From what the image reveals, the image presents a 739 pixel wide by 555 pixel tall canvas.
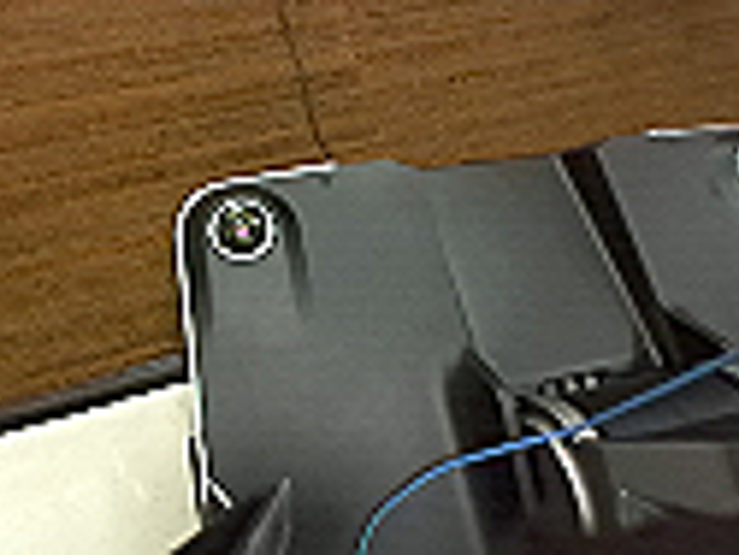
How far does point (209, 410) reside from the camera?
407 millimetres

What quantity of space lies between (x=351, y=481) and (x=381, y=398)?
0.215ft

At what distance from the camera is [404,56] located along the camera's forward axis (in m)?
0.832

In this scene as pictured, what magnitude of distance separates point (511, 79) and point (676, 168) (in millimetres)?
343

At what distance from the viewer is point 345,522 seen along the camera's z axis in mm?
388

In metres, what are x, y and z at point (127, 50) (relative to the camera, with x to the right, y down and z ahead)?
(-0.360, -0.339, 0.794)

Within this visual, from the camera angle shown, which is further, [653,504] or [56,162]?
[56,162]

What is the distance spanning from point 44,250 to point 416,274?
47.9 cm

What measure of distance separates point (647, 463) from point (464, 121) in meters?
0.577

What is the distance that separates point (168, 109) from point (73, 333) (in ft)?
1.088

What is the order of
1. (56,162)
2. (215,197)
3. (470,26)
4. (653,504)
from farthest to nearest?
(470,26)
(56,162)
(215,197)
(653,504)

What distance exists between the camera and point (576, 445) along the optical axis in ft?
1.107

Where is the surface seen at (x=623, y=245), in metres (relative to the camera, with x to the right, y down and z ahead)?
(0.248, -0.032, 0.526)

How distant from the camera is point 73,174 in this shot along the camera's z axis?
68.8 cm

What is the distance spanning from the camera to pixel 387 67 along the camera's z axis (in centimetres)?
82.2

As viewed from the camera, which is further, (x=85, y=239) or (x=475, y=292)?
(x=85, y=239)

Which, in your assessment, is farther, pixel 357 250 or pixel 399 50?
pixel 399 50

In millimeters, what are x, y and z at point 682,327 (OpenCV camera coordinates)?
(286, 46, 491)

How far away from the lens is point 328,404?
0.418 meters

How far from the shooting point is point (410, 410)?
1.383 ft

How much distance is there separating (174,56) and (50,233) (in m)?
0.327

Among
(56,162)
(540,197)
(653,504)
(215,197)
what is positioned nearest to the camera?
(653,504)

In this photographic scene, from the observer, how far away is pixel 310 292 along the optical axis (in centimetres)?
44.7
